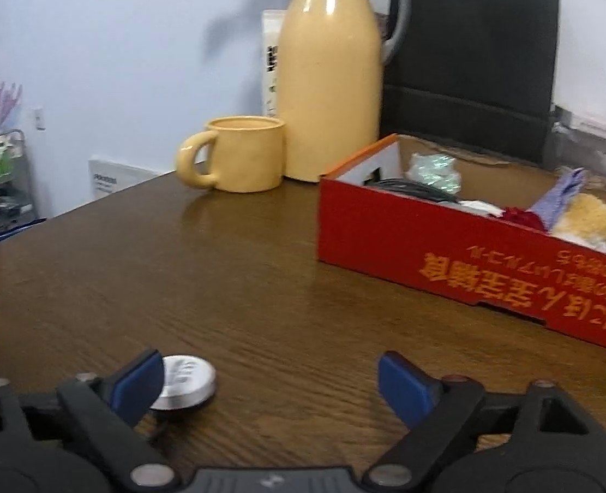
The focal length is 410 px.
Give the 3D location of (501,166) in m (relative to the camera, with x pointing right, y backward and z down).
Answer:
(0.232, -0.427, -0.093)

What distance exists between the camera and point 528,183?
0.42 meters

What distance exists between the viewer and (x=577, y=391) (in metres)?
0.20

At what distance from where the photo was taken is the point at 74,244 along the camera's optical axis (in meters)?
0.33

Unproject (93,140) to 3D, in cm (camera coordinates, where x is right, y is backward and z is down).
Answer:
(-66.9, -115.1, -35.0)

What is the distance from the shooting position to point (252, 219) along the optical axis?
1.302 ft

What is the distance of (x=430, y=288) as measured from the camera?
0.29 meters

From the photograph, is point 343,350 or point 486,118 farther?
point 486,118

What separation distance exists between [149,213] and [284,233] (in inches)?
5.84

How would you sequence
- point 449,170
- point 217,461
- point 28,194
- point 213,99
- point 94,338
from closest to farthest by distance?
1. point 217,461
2. point 94,338
3. point 449,170
4. point 213,99
5. point 28,194

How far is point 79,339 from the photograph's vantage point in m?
0.22

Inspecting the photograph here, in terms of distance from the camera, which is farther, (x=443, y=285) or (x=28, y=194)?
(x=28, y=194)

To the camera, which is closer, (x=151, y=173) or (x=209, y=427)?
(x=209, y=427)

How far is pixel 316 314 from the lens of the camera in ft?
0.86

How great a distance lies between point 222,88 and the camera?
33.18 inches

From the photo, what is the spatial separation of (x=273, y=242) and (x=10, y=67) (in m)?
1.77

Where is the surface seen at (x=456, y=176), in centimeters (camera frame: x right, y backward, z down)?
(17.3, -42.9, -7.9)

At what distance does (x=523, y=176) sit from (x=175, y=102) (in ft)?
2.65

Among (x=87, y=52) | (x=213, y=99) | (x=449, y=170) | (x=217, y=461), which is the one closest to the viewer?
(x=217, y=461)

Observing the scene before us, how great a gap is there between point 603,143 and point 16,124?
1.99m

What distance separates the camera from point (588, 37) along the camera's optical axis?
1.488 ft

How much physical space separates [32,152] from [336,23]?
1540 mm

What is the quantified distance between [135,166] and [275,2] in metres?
0.63
